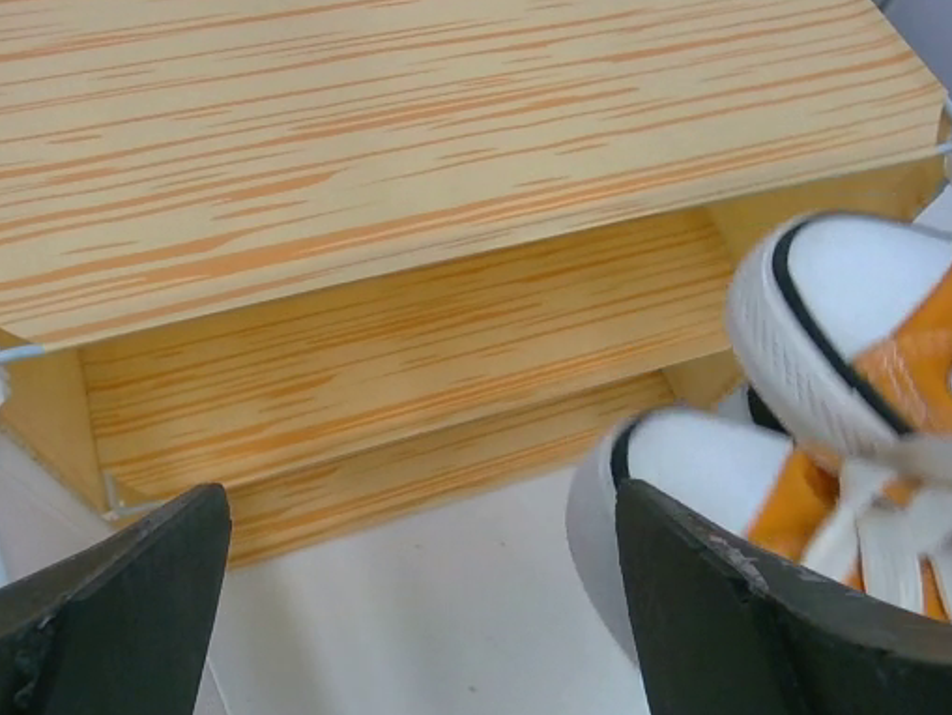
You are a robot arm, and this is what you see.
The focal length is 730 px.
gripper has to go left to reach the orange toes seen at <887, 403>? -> No
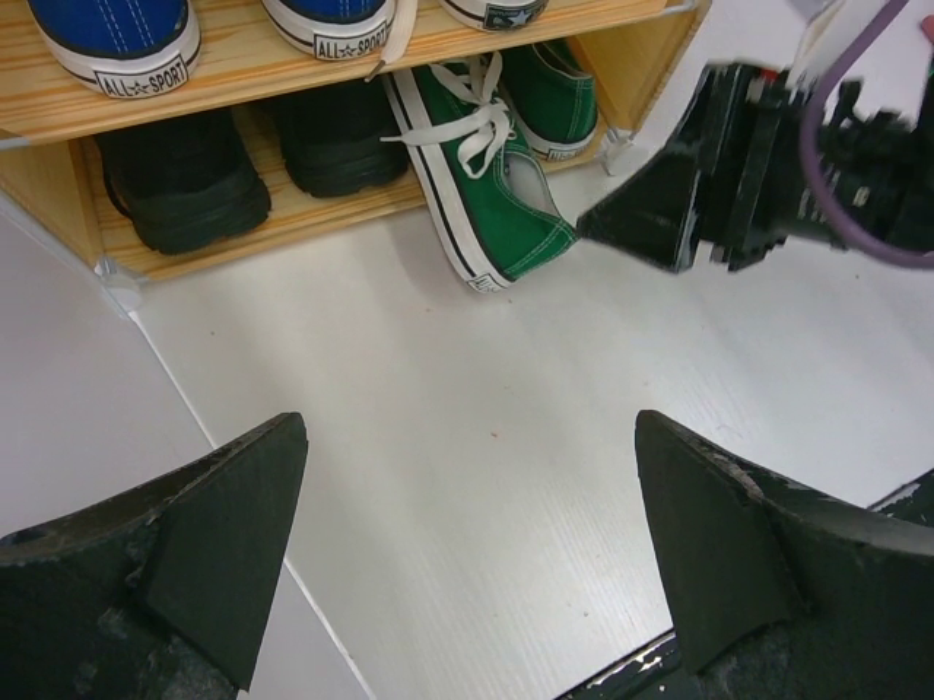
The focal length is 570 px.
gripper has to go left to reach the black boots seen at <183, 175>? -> Yes
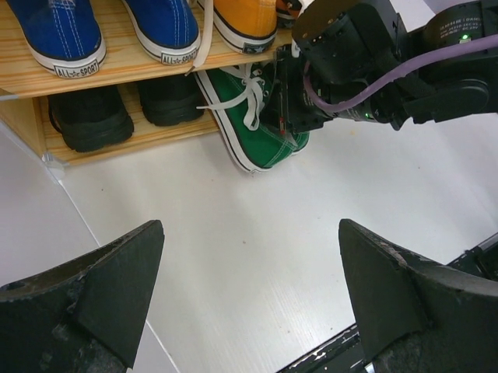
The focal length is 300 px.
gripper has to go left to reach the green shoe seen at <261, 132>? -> No
